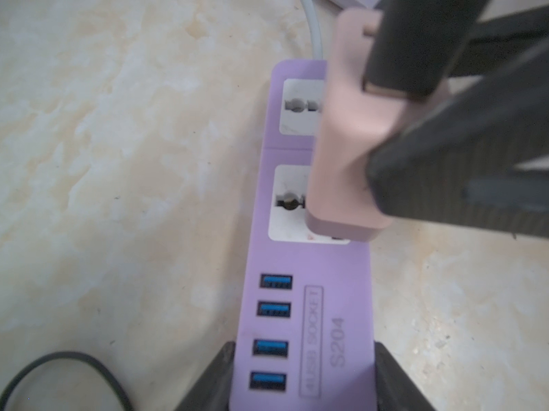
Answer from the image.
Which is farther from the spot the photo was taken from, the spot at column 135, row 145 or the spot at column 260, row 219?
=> The spot at column 135, row 145
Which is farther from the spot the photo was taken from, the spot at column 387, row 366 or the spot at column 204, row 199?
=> The spot at column 204, row 199
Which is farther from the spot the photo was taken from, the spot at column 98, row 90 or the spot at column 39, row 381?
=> The spot at column 98, row 90
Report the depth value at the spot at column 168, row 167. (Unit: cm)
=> 13.2 cm
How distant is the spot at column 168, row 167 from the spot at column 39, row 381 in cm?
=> 9.8 cm
